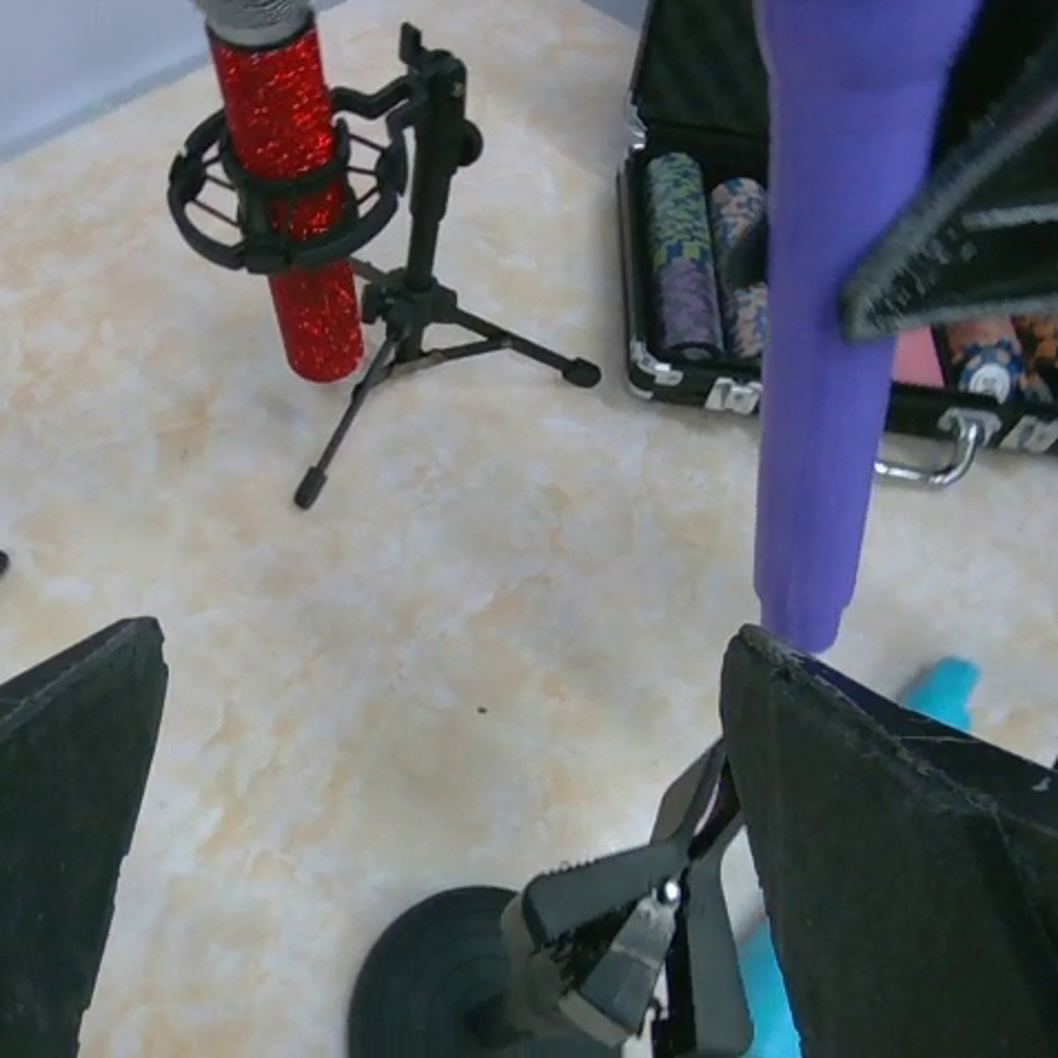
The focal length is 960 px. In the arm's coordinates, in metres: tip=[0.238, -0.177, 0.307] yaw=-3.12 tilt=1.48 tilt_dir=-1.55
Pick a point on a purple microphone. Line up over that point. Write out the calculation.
Purple microphone: at (857, 47)
Going straight down, the gripper lands at: (397, 982)
Gap right in the image ≈ 0.085 m
Gap up in the image ≈ 0.119 m
Image right, in the arm's axes = (cos(yaw), sin(yaw)) = (cos(-3.12), sin(-3.12)) = (-1.000, -0.022)
Image up, in the arm's axes = (-sin(yaw), cos(yaw)) = (0.022, -1.000)
Move = gap right × image right + gap up × image up = 0.085 × (-1.000, -0.022) + 0.119 × (0.022, -1.000) = (-0.082, -0.121) m
Goal = tip + move = (0.238, -0.177) + (-0.082, -0.121) = (0.156, -0.298) m
Length of the move = √((-0.082)² + (-0.121)²) = 0.146 m
Already lined up (within 0.02 m)? 0.146 ≥ 0.02, so no
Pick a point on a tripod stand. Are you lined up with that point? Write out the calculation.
Tripod stand: at (407, 302)
Going straight down, the gripper lands at: (397, 982)
Gap right in the image ≈ -0.003 m
Gap up in the image ≈ 0.316 m
Image right, in the arm's axes = (cos(yaw), sin(yaw)) = (cos(-3.12), sin(-3.12)) = (-1.000, -0.022)
Image up, in the arm's axes = (-sin(yaw), cos(yaw)) = (0.022, -1.000)
Move = gap right × image right + gap up × image up = -0.003 × (-1.000, -0.022) + 0.316 × (0.022, -1.000) = (0.010, -0.316) m
Goal = tip + move = (0.238, -0.177) + (0.010, -0.316) = (0.248, -0.493) m
Length of the move = √(0.010² + (-0.316)²) = 0.316 m
Lined up (within 0.02 m)? 0.316 ≥ 0.02, so no
